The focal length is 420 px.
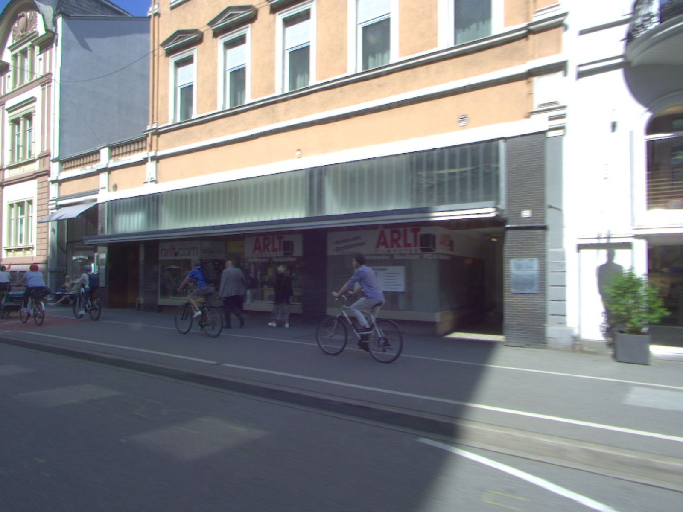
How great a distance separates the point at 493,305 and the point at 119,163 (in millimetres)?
15355

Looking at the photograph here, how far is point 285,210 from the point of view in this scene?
43.1 ft

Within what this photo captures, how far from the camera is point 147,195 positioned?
51.1 ft

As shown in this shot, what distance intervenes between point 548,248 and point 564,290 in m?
0.87

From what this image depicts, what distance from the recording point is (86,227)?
20634mm

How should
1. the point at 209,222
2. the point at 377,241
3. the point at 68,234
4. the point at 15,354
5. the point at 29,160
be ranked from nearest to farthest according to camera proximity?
the point at 15,354, the point at 377,241, the point at 209,222, the point at 68,234, the point at 29,160

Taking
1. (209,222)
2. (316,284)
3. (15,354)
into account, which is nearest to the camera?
(15,354)

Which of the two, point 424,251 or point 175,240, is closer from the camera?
point 424,251

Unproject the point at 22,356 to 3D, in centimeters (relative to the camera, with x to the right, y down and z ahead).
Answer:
(-605, 184, 799)

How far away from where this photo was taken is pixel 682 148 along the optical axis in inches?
454

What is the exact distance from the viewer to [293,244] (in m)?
12.0

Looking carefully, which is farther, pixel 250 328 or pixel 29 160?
pixel 29 160

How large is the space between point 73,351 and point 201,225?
6.39 meters

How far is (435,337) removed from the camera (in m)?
9.83

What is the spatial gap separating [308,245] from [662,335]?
9.78 meters

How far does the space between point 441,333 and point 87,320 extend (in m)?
10.7

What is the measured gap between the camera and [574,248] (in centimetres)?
843

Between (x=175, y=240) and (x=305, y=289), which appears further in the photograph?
(x=175, y=240)

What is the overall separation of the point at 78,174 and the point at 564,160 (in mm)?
19074

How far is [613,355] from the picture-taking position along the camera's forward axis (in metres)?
7.84

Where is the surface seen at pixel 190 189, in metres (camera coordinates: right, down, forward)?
(-5.14, -2.18, 14.36)

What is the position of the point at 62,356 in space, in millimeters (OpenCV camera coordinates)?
(-5485, 1892, 8276)

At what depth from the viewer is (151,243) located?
15.6m
